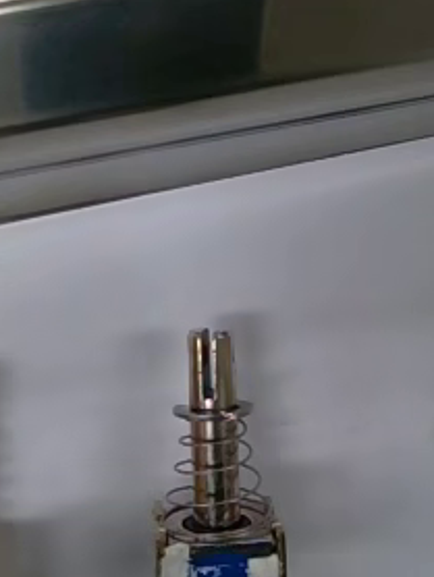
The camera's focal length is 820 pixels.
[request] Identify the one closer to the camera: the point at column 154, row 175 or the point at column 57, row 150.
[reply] The point at column 57, row 150
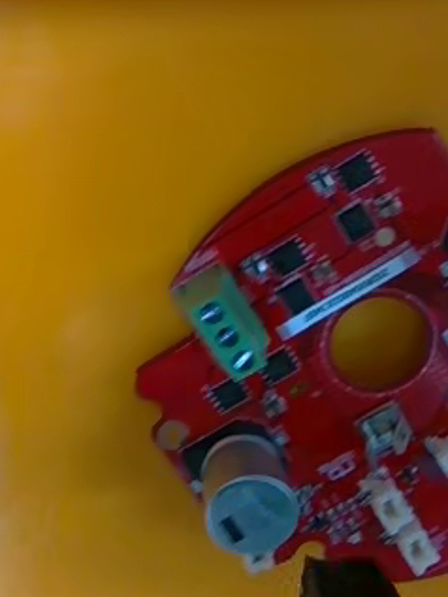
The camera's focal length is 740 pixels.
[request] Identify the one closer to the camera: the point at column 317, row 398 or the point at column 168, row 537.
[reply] The point at column 317, row 398
